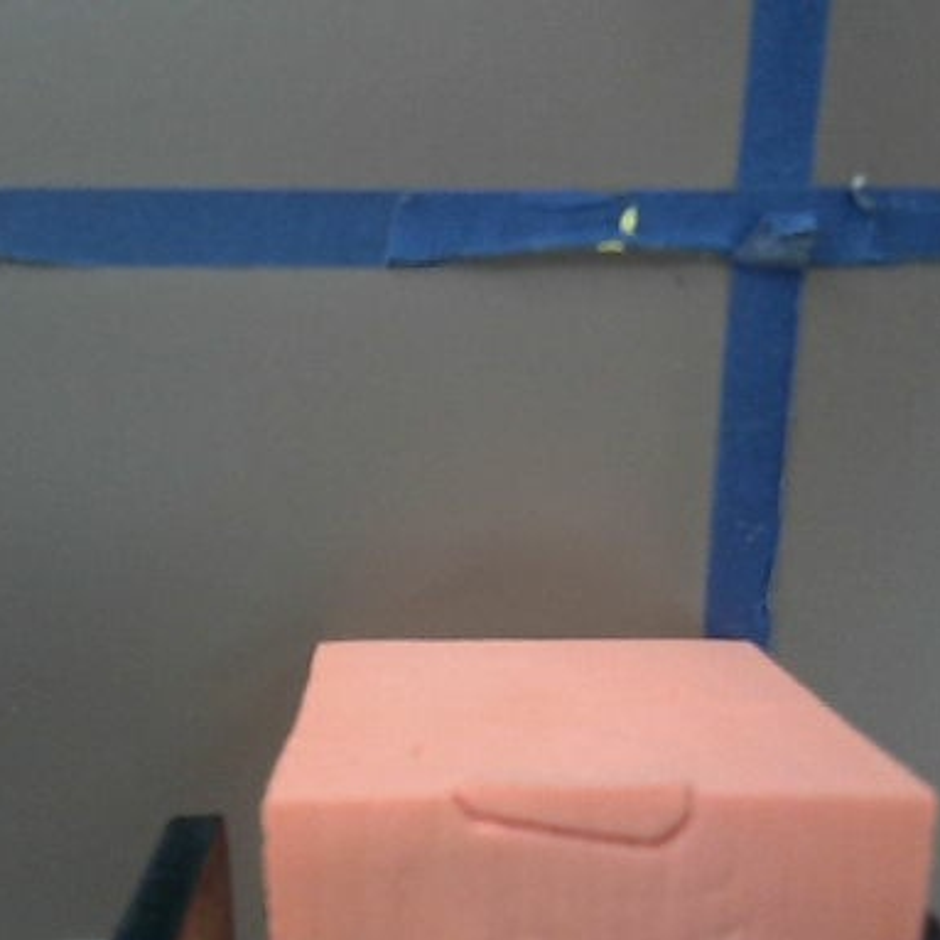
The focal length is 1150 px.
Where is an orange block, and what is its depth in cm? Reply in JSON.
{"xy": [597, 889], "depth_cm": 10.4}
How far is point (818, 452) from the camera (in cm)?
15.8
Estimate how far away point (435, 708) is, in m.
0.129
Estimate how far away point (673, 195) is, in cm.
15.0
